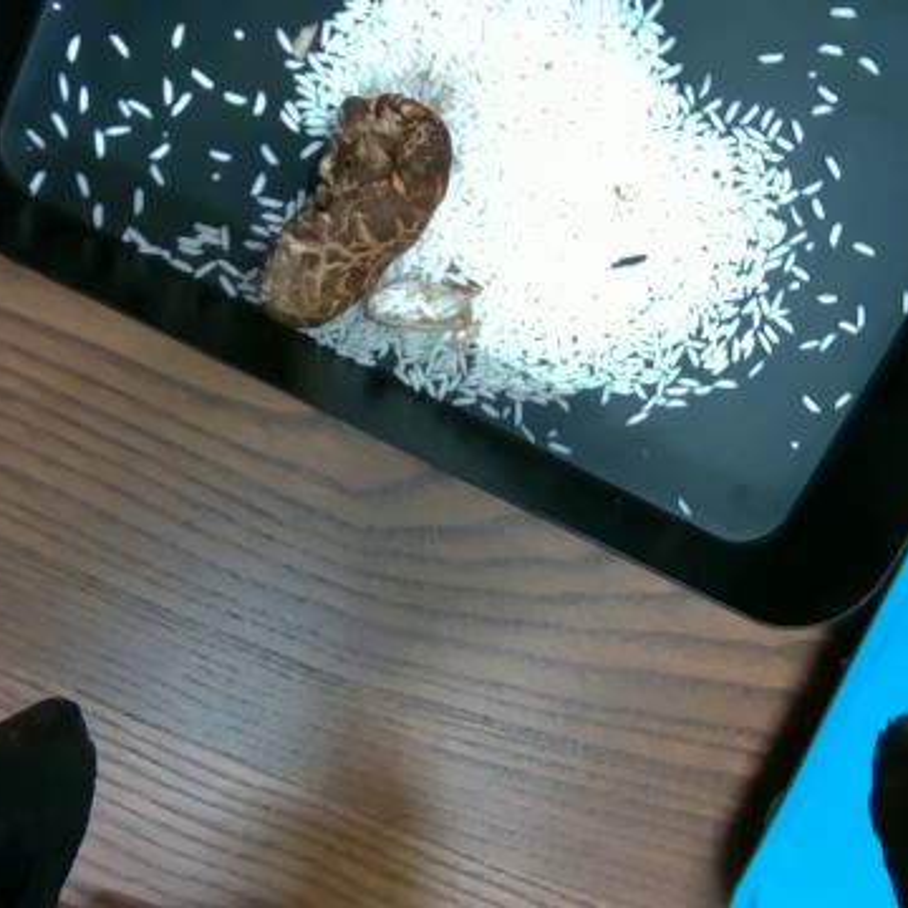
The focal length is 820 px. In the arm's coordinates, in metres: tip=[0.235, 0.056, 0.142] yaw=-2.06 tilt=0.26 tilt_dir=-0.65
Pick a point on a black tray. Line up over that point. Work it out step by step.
Black tray: pixel (510, 493)
Going straight down, the gripper lands at: (465, 488)
Offset right in the image ≈ 0.012 m
Offset up in the image ≈ -0.001 m
Image right, in the arm's axes = (cos(yaw), sin(yaw)) = (cos(-2.06), sin(-2.06)) = (-0.470, -0.883)
Image up, in the arm's axes = (-sin(yaw), cos(yaw)) = (0.883, -0.470)
Move = offset right × image right + offset up × image up = 0.012 × (-0.470, -0.883) + (-0.001) × (0.883, -0.470) = (-0.007, -0.010) m
Target = tip + move = (0.235, 0.056) + (-0.007, -0.010) = (0.228, 0.046) m
Length of the move = √((-0.007)² + (-0.010)²) = 0.012 m
Lined up before the move (within 0.02 m)? 0.012 < 0.02, so yes
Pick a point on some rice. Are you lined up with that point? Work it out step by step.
Rice: pixel (611, 203)
Going straight down, the gripper lands at: (465, 488)
Offset right in the image ≈ 0.040 m
Offset up in the image ≈ 0.077 m
Image right, in the arm's axes = (cos(yaw), sin(yaw)) = (cos(-2.06), sin(-2.06)) = (-0.470, -0.883)
Image up, in the arm's axes = (-sin(yaw), cos(yaw)) = (0.883, -0.470)
Move = offset right × image right + offset up × image up = 0.040 × (-0.470, -0.883) + 0.077 × (0.883, -0.470) = (0.049, -0.072) m
Target = tip + move = (0.235, 0.056) + (0.049, -0.072) = (0.284, -0.016) m
Length of the move = √(0.049² + (-0.072)²) = 0.087 m
Lined up (within 0.02 m)? 0.087 ≥ 0.02, so no
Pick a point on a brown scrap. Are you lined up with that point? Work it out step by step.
Brown scrap: pixel (361, 203)
Going straight down, the gripper lands at: (465, 488)
Offset right in the image ≈ -0.026 m
Offset up in the image ≈ 0.072 m
Image right, in the arm's axes = (cos(yaw), sin(yaw)) = (cos(-2.06), sin(-2.06)) = (-0.470, -0.883)
Image up, in the arm's axes = (-sin(yaw), cos(yaw)) = (0.883, -0.470)
Move = offset right × image right + offset up × image up = -0.026 × (-0.470, -0.883) + 0.072 × (0.883, -0.470) = (0.076, -0.011) m
Target = tip + move = (0.235, 0.056) + (0.076, -0.011) = (0.311, 0.045) m
Length of the move = √(0.076² + (-0.011)²) = 0.077 m
Lined up (within 0.02 m)? 0.077 ≥ 0.02, so no
